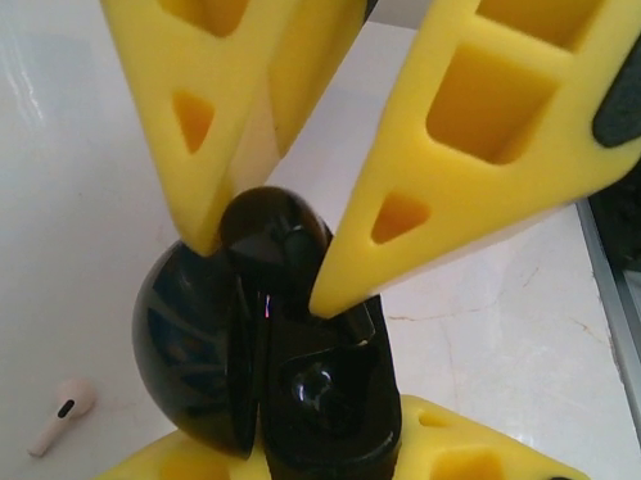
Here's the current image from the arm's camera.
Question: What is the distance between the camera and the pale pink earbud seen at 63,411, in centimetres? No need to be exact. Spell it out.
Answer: Twenty centimetres.

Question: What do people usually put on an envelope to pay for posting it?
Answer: A postage stamp

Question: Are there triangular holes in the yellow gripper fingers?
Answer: Yes, there are

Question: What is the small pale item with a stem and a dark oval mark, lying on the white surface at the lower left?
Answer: Earbud

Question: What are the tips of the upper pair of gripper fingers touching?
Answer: They are touching a glossy black object with a rounded top.

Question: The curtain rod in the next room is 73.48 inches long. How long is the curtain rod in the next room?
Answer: 73.48 inches

